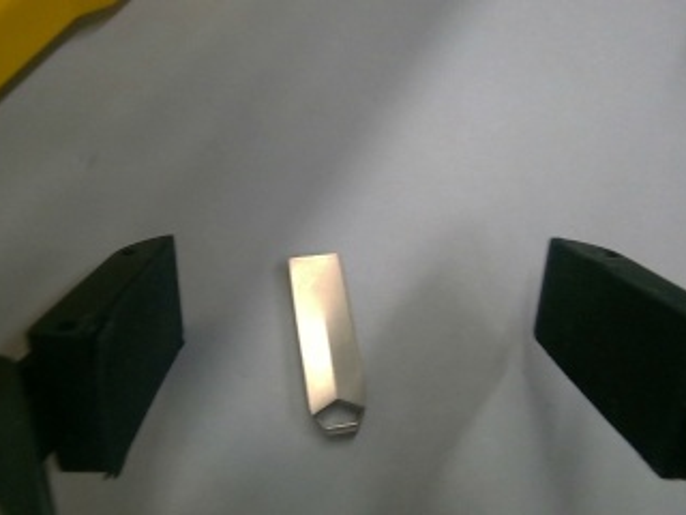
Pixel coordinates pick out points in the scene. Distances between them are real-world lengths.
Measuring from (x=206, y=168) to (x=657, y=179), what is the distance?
12.2 cm

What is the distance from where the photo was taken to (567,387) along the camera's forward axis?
0.11m

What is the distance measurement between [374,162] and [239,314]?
0.172ft

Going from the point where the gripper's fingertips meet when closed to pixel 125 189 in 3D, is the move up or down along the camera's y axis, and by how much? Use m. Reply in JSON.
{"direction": "up", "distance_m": 0.018}

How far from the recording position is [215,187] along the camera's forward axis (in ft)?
0.37

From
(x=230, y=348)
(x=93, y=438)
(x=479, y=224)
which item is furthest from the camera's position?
(x=479, y=224)

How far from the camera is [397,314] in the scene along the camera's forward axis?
10.8cm

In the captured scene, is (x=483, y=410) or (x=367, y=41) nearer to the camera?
(x=483, y=410)

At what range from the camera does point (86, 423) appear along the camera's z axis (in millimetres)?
60

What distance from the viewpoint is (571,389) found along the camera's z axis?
10.9cm

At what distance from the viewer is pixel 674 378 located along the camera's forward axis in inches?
2.63

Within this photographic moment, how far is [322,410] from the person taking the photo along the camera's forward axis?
0.10 metres

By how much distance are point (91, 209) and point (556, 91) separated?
0.13 metres

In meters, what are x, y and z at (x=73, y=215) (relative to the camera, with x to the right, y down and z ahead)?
(-0.063, -0.010, 0.104)

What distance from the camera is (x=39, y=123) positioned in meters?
0.11

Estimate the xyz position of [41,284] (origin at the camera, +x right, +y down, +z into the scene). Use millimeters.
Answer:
(-66, 6, 98)

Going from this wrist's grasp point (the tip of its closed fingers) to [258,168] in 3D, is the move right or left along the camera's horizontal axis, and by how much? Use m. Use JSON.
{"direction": "left", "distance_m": 0.023}

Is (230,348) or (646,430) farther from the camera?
(230,348)

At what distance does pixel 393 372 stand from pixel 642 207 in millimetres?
84

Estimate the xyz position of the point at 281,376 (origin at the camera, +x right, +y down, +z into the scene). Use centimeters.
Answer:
(-1.3, 2.6, 9.9)

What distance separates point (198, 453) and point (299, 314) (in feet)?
0.11

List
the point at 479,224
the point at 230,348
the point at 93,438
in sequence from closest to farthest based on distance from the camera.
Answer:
the point at 93,438
the point at 230,348
the point at 479,224

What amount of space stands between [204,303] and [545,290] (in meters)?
0.07

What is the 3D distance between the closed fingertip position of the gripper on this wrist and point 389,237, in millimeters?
12

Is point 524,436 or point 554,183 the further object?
point 554,183

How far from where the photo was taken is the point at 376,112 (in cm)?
12.7

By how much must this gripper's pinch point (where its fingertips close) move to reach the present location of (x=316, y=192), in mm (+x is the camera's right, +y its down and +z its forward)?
(-9, -18, 4)
